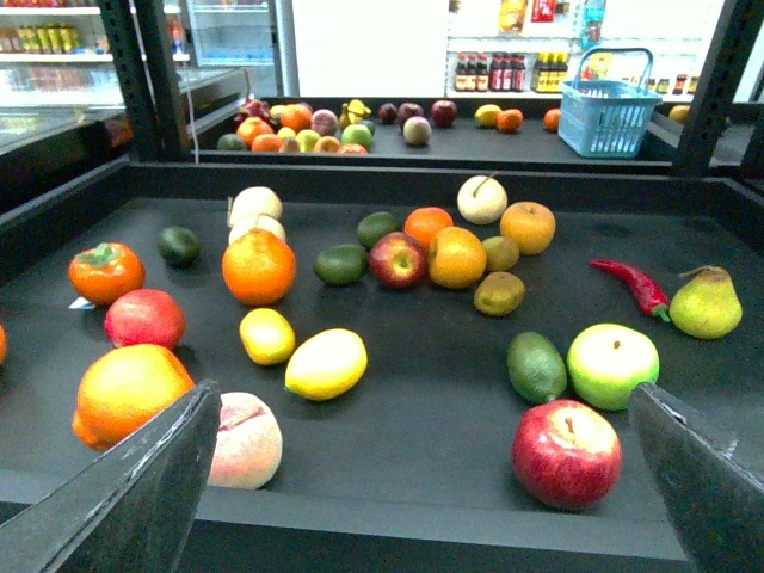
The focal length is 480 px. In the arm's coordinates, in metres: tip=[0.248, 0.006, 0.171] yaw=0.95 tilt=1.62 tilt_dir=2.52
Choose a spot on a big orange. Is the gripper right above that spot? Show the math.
Big orange: pixel (125, 392)
Spot straight below the gripper: below the image
Gap right in the image ≈ -0.227 m
Gap up in the image ≈ 0.232 m
Image right, in the arm's axes = (cos(yaw), sin(yaw)) = (cos(0.95), sin(0.95)) = (0.582, 0.813)
Image up, in the arm's axes = (-sin(yaw), cos(yaw)) = (-0.813, 0.582)
Move = gap right × image right + gap up × image up = -0.227 × (0.582, 0.813) + 0.232 × (-0.813, 0.582) = (-0.321, -0.050) m
Goal = tip + move = (0.248, 0.006) + (-0.321, -0.050) = (-0.073, -0.044) m
Length of the move = √((-0.321)² + (-0.050)²) = 0.325 m
Lined up (within 0.02 m)? 0.325 ≥ 0.02, so no
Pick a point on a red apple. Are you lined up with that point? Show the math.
Red apple: pixel (567, 453)
Spot straight below the gripper: below the image
Gap right in the image ≈ 0.125 m
Gap up in the image ≈ 0.184 m
Image right, in the arm's axes = (cos(yaw), sin(yaw)) = (cos(0.95), sin(0.95)) = (0.582, 0.813)
Image up, in the arm's axes = (-sin(yaw), cos(yaw)) = (-0.813, 0.582)
Move = gap right × image right + gap up × image up = 0.125 × (0.582, 0.813) + 0.184 × (-0.813, 0.582) = (-0.077, 0.209) m
Goal = tip + move = (0.248, 0.006) + (-0.077, 0.209) = (0.171, 0.215) m
Length of the move = √((-0.077)² + 0.209²) = 0.223 m
Lined up (within 0.02 m)? 0.223 ≥ 0.02, so no
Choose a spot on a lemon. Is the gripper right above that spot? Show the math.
Lemon: pixel (326, 364)
Spot straight below the gripper: below the image
Gap right in the image ≈ -0.073 m
Gap up in the image ≈ 0.320 m
Image right, in the arm's axes = (cos(yaw), sin(yaw)) = (cos(0.95), sin(0.95)) = (0.582, 0.813)
Image up, in the arm's axes = (-sin(yaw), cos(yaw)) = (-0.813, 0.582)
Move = gap right × image right + gap up × image up = -0.073 × (0.582, 0.813) + 0.320 × (-0.813, 0.582) = (-0.303, 0.127) m
Goal = tip + move = (0.248, 0.006) + (-0.303, 0.127) = (-0.055, 0.133) m
Length of the move = √((-0.303)² + 0.127²) = 0.329 m
Lined up (within 0.02 m)? 0.329 ≥ 0.02, so no
